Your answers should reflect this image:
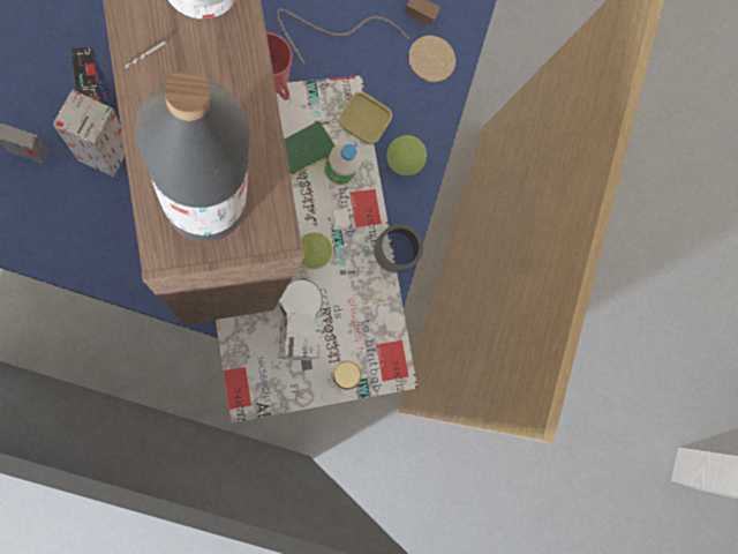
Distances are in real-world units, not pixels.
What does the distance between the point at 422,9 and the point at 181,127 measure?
115.1cm

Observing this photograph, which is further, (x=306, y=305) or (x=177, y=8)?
(x=306, y=305)

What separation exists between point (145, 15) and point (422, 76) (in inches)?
32.73

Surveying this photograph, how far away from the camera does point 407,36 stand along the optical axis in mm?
1536

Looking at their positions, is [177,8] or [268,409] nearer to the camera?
[177,8]

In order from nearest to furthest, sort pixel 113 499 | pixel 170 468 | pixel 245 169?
1. pixel 245 169
2. pixel 113 499
3. pixel 170 468

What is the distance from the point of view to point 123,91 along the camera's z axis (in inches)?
30.82

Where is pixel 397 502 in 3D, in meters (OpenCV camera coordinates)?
(0.087, 0.696, 2.180)

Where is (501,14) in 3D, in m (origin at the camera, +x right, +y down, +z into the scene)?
(0.466, -0.926, 2.491)

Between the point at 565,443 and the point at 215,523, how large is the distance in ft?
5.74

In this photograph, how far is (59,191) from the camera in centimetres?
136.0

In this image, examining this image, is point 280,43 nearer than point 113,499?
No

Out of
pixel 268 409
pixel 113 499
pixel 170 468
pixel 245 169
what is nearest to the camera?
pixel 245 169

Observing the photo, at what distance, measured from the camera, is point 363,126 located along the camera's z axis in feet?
4.89

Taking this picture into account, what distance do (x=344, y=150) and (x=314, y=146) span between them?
12.7cm

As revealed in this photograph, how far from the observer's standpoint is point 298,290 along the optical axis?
138.2cm

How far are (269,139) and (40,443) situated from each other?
1.577 feet

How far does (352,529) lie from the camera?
990 millimetres

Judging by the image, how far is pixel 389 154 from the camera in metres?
1.45

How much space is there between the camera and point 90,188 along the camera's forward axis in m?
1.37

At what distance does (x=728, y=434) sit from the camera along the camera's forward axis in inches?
95.36

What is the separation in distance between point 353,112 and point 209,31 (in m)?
0.70

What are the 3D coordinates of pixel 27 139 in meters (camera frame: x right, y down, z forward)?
(-0.617, -0.249, 1.274)
